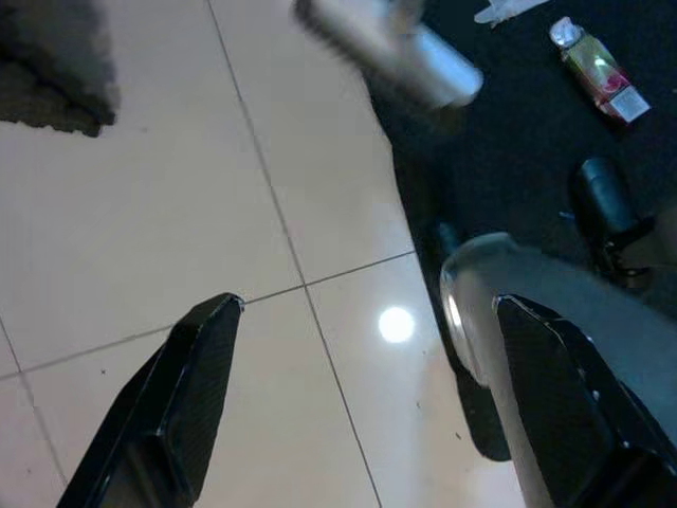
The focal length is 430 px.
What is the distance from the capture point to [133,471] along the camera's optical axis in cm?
6.5

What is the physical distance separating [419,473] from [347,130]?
52.4 centimetres

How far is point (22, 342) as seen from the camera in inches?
27.09

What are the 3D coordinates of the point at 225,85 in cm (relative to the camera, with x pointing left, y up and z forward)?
(17.0, 24.6, 63.7)

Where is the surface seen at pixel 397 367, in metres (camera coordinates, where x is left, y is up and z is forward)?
(-0.087, -0.177, 0.638)

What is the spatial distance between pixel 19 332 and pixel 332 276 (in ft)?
1.72

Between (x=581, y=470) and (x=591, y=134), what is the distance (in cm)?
61.7

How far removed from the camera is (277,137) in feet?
2.08

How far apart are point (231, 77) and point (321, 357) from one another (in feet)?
1.45

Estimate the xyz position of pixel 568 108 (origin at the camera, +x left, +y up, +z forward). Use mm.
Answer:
(-312, 191, 574)

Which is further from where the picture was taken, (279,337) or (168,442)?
(279,337)

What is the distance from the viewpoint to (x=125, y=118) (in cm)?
65.7

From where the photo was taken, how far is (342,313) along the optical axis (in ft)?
2.11

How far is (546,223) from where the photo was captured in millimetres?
591

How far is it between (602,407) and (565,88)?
0.62m

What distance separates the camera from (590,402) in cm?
7.1

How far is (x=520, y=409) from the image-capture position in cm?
9.9

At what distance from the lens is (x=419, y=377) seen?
2.082ft

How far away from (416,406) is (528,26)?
561 millimetres

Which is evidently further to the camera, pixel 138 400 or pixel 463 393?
pixel 463 393
